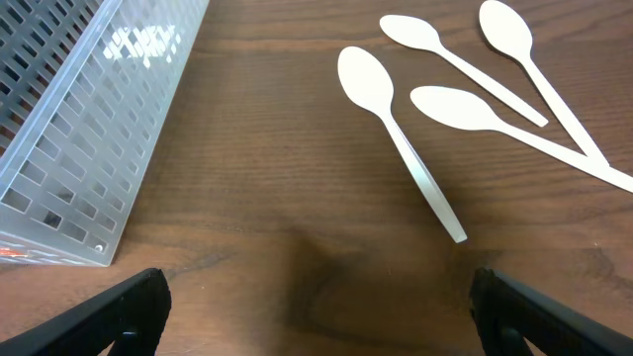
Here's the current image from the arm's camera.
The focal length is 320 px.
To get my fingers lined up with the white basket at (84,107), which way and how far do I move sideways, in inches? Left 4.9 in.
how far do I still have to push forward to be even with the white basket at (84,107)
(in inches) 3.9 in.
